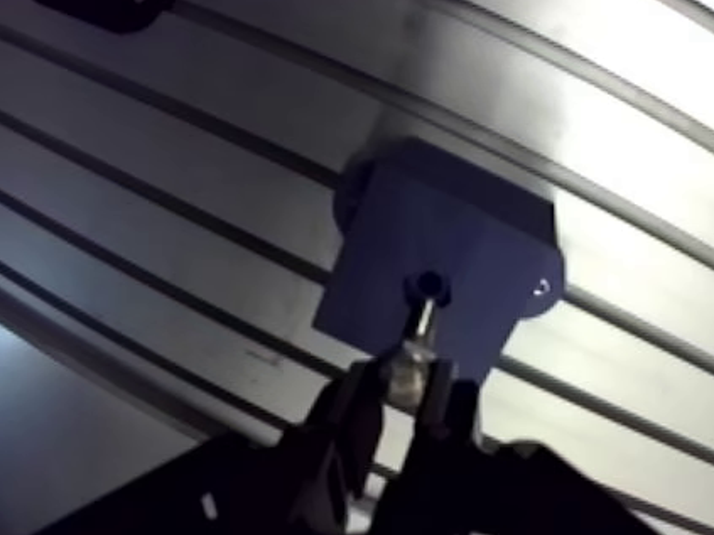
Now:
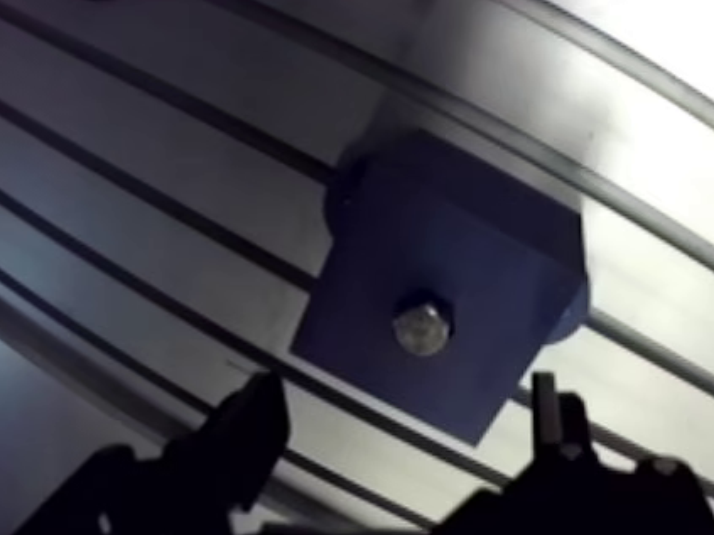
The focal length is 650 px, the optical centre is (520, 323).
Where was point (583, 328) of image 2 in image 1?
[560, 301]
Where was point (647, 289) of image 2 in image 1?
[615, 265]
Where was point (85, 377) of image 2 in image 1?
[112, 375]
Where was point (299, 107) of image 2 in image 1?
[307, 121]
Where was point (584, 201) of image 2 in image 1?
[556, 191]
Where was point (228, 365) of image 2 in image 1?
[249, 355]
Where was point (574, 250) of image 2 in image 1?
[550, 234]
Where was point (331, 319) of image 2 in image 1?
[347, 297]
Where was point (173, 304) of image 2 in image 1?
[195, 302]
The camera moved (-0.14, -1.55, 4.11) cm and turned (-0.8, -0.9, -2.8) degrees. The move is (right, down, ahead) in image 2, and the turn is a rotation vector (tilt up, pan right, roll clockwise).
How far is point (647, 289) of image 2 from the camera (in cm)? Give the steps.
Same point in image 1: (615, 265)
Lens distortion: small
With the camera's turn undone = (615, 265) rotated by (0.8, 0.9, 2.8) degrees = (629, 261)
Disparity in y = 261 - 289 = -28 px
Pixels from centre = 261 - 323 = -62 px
Depth = (focal length * move down - pixels from centre * move ahead) / disparity = (650 * (-1.55) - (-62) * 4.11) / (-28) = (-1007.5 - (-254.82)) / (-28) = -752.68 / (-28) = 26.9 cm
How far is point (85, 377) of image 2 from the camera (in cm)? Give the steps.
Same point in image 1: (112, 375)
Lens distortion: too large to triangulate
Estimated depth: about 31.1 cm
